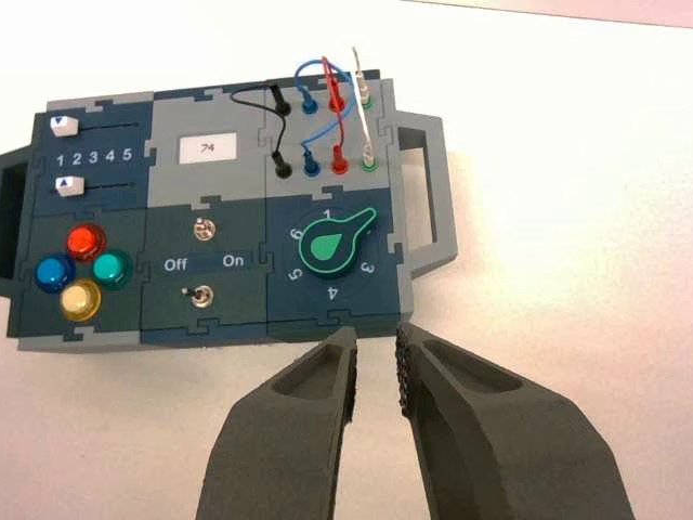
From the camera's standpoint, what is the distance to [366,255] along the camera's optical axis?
13.83 inches

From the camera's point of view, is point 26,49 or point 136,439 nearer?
point 136,439

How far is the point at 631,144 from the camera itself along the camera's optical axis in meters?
0.44

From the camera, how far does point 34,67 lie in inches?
20.71

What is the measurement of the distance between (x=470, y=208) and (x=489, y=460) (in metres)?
0.39

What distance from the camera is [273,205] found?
1.210ft

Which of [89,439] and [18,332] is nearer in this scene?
[18,332]

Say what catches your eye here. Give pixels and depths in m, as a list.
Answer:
- knob (332, 245): 0.335 m
- box (208, 205): 0.374 m

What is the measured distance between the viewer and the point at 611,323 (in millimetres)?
406

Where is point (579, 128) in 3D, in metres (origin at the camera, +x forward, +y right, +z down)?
(0.453, 0.233, -0.131)

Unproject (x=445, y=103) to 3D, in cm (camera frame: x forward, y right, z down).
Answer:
(47.2, 10.2, -16.2)

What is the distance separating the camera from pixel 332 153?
35.0cm

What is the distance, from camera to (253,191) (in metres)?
0.37

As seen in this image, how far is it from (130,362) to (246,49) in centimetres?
35.1

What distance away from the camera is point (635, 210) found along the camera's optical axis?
16.87 inches

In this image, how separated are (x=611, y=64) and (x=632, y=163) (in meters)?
0.11

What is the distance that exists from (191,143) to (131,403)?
0.796 feet

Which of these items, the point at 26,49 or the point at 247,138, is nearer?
the point at 247,138
